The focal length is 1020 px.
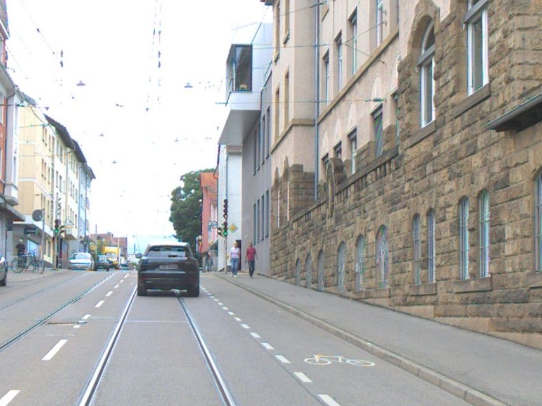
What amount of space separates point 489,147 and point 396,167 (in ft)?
22.1

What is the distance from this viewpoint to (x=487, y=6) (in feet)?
62.7

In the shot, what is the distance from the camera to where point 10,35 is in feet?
201

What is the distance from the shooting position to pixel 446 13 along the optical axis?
69.4 feet

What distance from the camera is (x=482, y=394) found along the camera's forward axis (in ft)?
36.0

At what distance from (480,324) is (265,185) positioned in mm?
35707

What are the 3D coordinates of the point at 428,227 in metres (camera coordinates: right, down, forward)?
(3.34, 0.49, 22.09)

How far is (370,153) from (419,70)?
31.1ft

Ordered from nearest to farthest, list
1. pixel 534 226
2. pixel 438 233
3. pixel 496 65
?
pixel 534 226
pixel 496 65
pixel 438 233

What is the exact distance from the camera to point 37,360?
44.3 feet

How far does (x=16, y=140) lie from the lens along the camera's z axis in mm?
62689

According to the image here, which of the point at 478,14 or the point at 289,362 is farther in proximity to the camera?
the point at 478,14

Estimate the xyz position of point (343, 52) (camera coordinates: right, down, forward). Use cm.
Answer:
(263, -520, 3779)

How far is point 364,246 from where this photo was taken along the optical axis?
1143 inches

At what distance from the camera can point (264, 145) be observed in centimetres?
5548

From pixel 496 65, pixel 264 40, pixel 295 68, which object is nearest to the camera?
pixel 496 65

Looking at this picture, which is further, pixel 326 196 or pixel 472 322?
pixel 326 196

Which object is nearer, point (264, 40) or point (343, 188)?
point (343, 188)

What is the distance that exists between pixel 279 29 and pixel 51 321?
31610 mm

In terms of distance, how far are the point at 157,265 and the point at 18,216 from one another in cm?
3399

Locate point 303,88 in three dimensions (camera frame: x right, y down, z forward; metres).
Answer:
(1.35, -4.60, 43.55)

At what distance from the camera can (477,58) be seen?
2020 cm

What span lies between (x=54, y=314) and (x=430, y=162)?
874 cm
